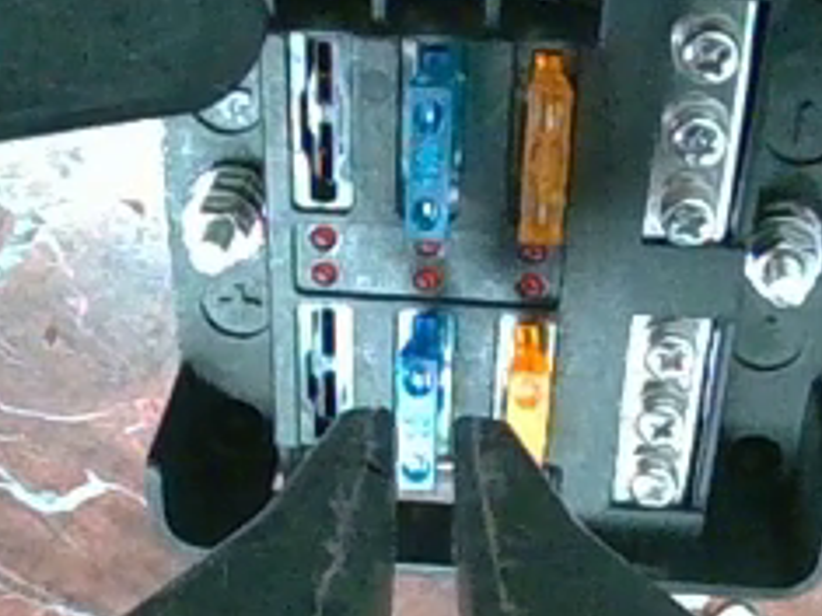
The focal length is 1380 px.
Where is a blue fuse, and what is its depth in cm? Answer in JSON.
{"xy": [435, 64], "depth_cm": 14.8}
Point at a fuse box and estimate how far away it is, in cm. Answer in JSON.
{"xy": [529, 173], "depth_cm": 15.0}
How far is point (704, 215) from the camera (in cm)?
15.4
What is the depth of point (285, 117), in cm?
15.4
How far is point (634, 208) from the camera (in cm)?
15.6
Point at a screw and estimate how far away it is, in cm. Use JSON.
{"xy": [225, 208], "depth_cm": 16.6}
